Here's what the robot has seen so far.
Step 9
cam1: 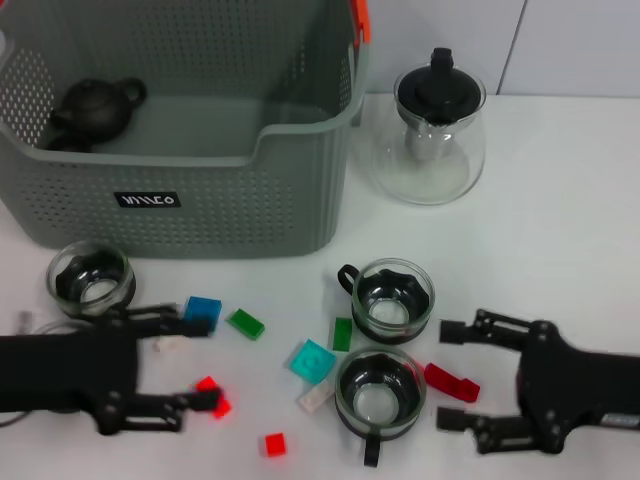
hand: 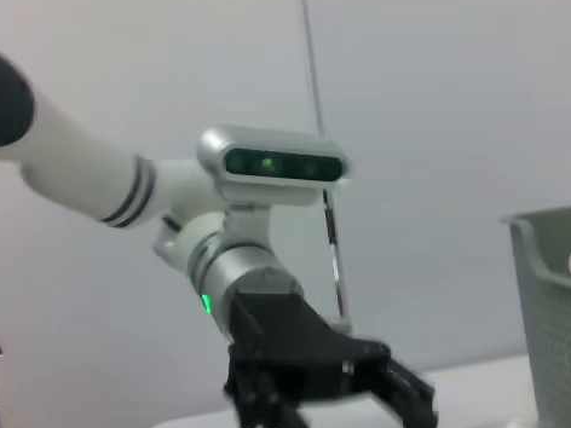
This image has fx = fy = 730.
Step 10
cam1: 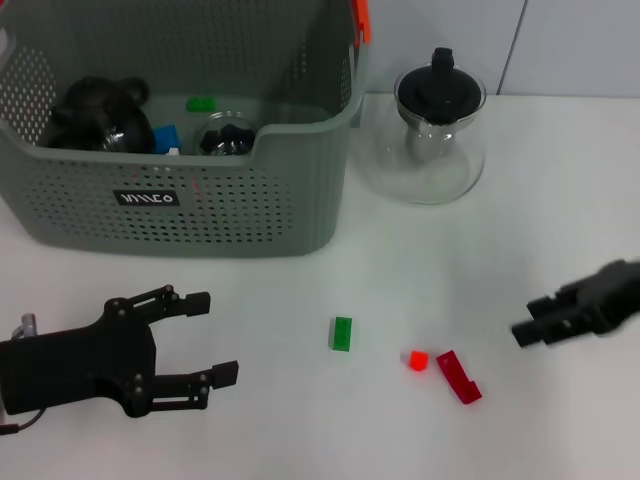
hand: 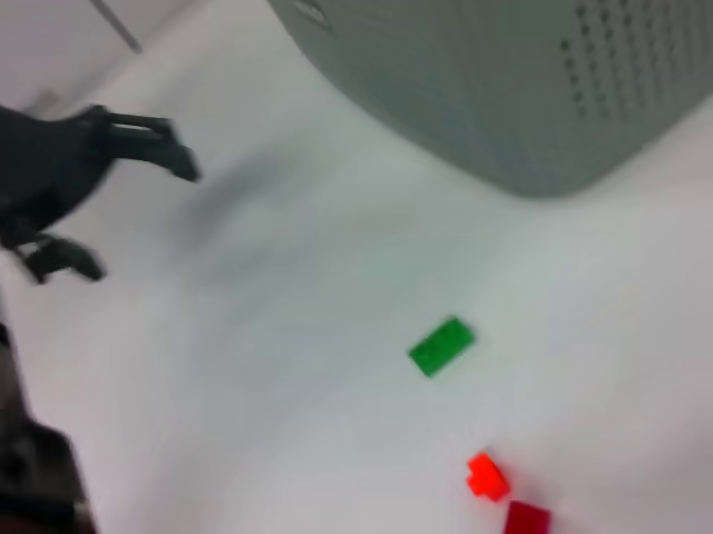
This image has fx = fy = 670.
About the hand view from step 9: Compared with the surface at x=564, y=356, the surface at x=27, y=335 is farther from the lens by 338 millimetres.
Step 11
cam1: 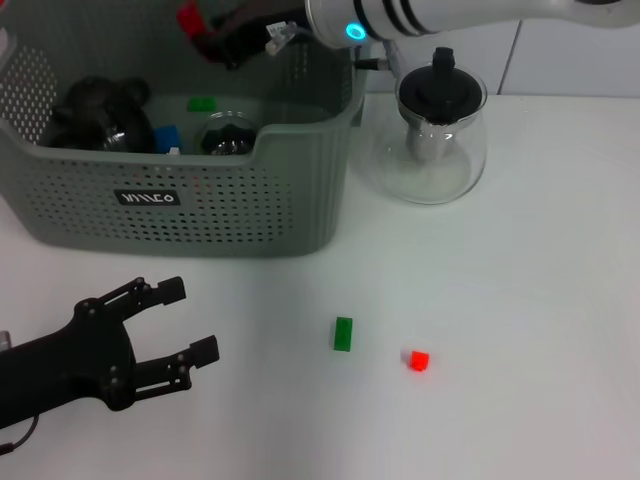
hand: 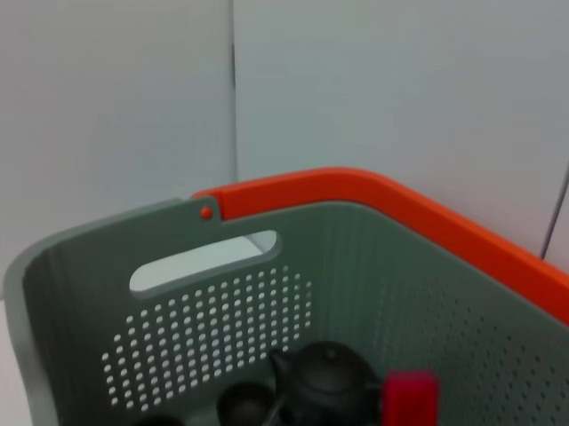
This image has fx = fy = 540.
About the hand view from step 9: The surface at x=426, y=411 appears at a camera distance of 449 millimetres.
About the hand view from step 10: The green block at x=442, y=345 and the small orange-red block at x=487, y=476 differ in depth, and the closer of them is the small orange-red block.
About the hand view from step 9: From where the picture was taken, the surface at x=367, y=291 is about 863 millimetres away.
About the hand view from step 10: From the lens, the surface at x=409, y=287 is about 391 millimetres away.
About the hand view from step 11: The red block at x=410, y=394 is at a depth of 200 millimetres.
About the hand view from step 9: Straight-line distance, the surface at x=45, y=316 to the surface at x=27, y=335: 30 millimetres.
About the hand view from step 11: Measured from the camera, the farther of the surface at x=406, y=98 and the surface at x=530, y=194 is the surface at x=406, y=98.
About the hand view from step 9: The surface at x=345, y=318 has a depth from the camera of 865 millimetres.
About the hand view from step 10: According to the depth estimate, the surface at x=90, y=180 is 416 millimetres from the camera.
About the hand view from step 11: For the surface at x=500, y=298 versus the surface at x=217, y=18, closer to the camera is the surface at x=500, y=298.
